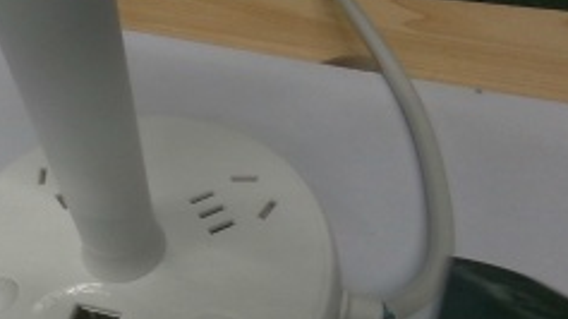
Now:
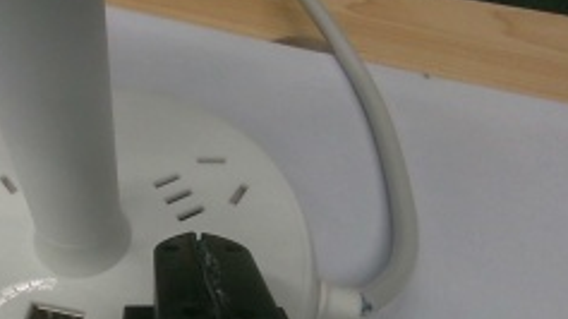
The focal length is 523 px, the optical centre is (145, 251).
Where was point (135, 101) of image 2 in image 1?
[178, 126]
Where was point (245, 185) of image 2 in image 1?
[274, 201]
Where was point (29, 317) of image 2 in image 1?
[74, 316]
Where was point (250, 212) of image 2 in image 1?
[277, 225]
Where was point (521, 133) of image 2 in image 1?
out of view
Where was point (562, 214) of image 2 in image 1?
out of view
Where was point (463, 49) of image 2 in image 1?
[527, 60]
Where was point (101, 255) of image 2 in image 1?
[137, 263]
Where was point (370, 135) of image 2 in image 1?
[413, 151]
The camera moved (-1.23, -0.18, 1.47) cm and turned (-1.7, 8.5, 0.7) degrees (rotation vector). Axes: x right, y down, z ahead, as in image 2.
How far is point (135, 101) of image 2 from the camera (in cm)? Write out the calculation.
Same point in image 1: (178, 126)
Lens distortion: small
Without the rotation = (178, 126) rotated by (1.7, -8.5, -0.7) degrees = (99, 109)
Shift in x = 99 − 135 = -36 px
Pixels from centre = 99 − 145 = -46 px
Depth = (focal length × move right − pixels from centre × move ahead) / shift = (523 × (-1.23) − (-46) × 1.47) / (-36) = (-643.29 − (-67.62)) / (-36) = -575.67 / (-36) = 16.0 cm
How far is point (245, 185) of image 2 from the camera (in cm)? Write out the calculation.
Same point in image 1: (274, 201)
Lens distortion: small
Without the rotation = (274, 201) rotated by (1.7, -8.5, -0.7) degrees = (194, 186)
Shift in x = 194 − 245 = -51 px
Pixels from centre = 194 − 145 = 49 px
Depth = (focal length × move right − pixels from centre × move ahead) / shift = (523 × (-1.23) − 49 × 1.47) / (-51) = (-643.29 − 72.03) / (-51) = -715.32 / (-51) = 14.0 cm
